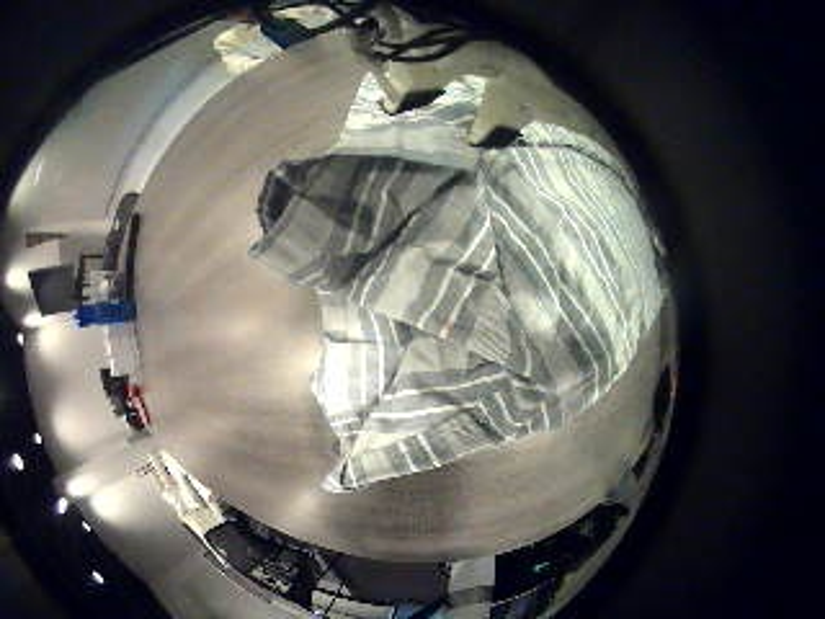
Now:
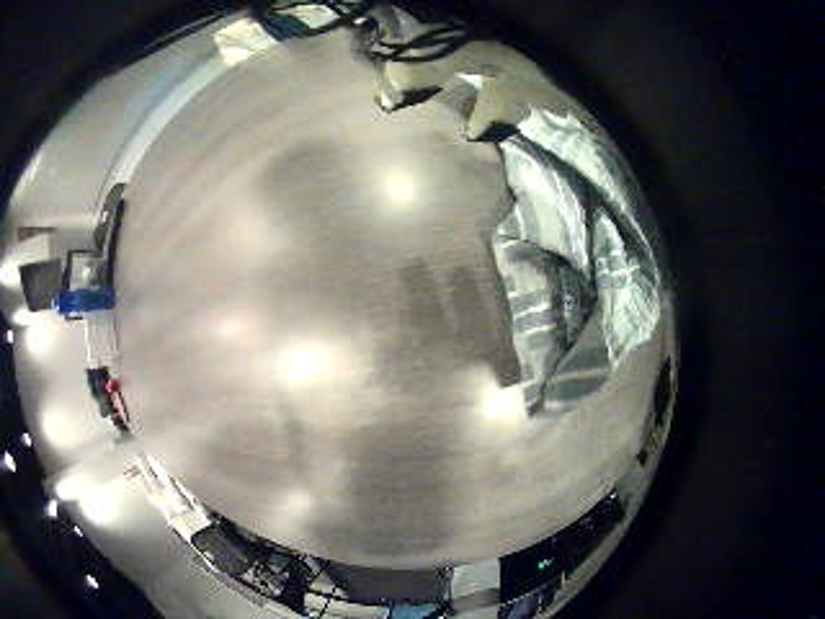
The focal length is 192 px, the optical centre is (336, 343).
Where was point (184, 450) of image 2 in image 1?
[204, 450]
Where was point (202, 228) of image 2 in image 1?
[224, 252]
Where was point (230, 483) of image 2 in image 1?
[250, 481]
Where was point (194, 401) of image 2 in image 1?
[219, 408]
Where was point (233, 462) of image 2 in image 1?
[254, 462]
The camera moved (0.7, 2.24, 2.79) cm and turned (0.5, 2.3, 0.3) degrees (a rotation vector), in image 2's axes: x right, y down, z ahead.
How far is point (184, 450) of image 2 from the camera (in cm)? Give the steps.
In image 1: (204, 450)
Lens distortion: too large to triangulate
Depth by eye ≈ 27.4 cm
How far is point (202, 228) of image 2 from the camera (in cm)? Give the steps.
In image 1: (224, 252)
Lens distortion: too large to triangulate
Depth by eye ≈ 16.9 cm
